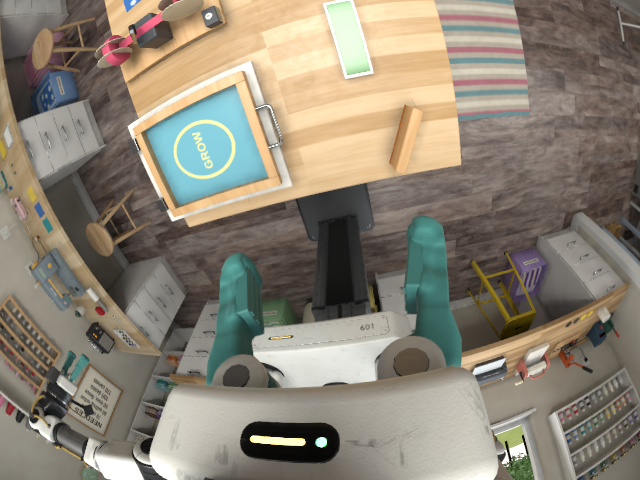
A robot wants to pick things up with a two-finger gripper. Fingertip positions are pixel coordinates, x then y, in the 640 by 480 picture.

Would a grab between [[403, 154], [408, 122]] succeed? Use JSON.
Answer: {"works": false, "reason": "too_narrow"}

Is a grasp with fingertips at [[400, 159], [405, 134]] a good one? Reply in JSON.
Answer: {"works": false, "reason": "too_narrow"}

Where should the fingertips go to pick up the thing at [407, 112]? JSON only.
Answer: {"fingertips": [[389, 140], [421, 137]]}

